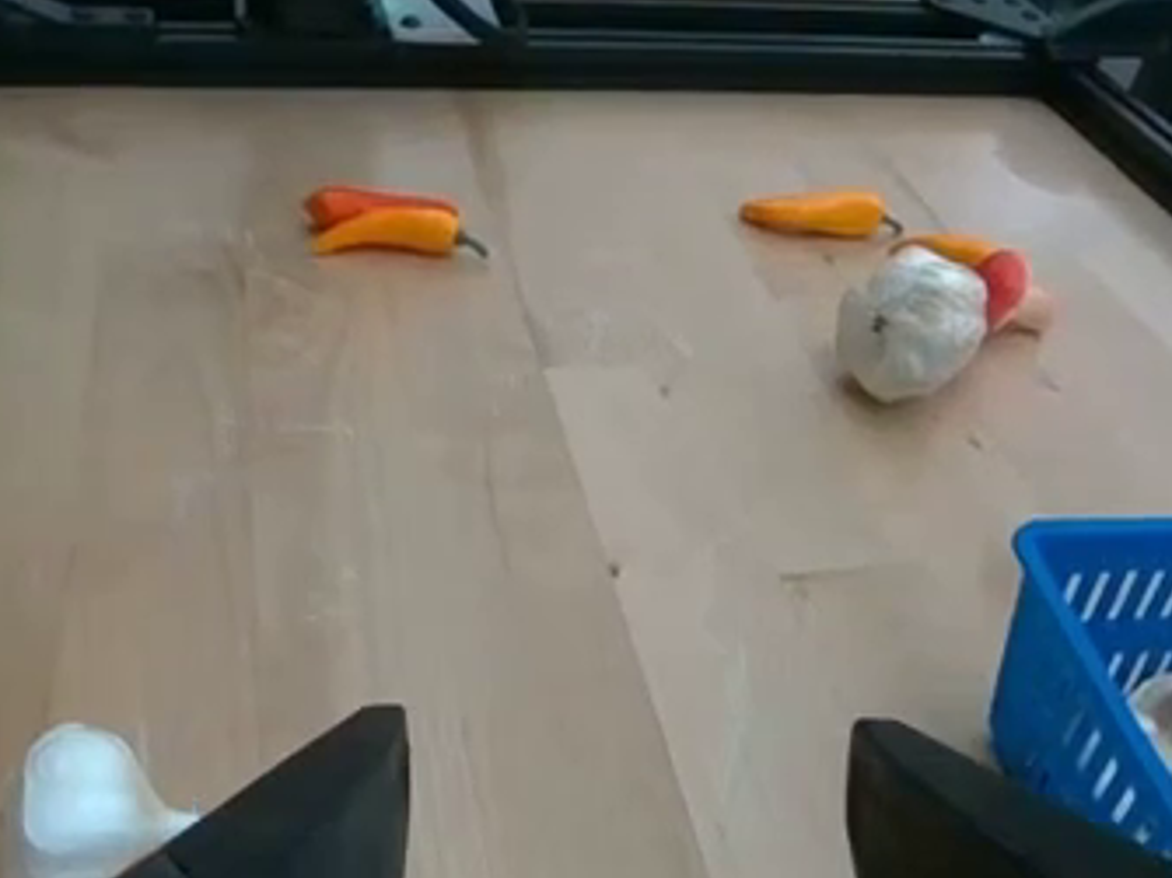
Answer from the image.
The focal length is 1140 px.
<question>Is the garlic bulb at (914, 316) too wide for fingers limited to a 2.2 centimeters opening? Reply YES or NO.</question>
<answer>YES</answer>
<question>Which horizontal direction in the frame leads the orange pepper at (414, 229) to the garlic bulb?</question>
<answer>right</answer>
